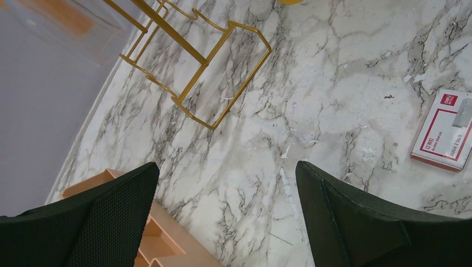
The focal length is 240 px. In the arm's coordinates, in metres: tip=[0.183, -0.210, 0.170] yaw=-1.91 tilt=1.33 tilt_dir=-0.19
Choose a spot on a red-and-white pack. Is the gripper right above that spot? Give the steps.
Red-and-white pack: pixel (443, 144)
Going straight down, the gripper lands at: (305, 200)
Gap right in the image ≈ 0.133 m
Gap up in the image ≈ 0.034 m
Image right, in the arm's axes = (cos(yaw), sin(yaw)) = (cos(-1.91), sin(-1.91)) = (-0.333, -0.943)
Image up, in the arm's axes = (-sin(yaw), cos(yaw)) = (0.943, -0.333)
Move = gap right × image right + gap up × image up = 0.133 × (-0.333, -0.943) + 0.034 × (0.943, -0.333) = (-0.012, -0.137) m
Goal = tip + move = (0.183, -0.210) + (-0.012, -0.137) = (0.171, -0.347) m
Distance to move = √((-0.012)² + (-0.137)²) = 0.138 m
Lined up (within 0.02 m)? 0.138 ≥ 0.02, so no
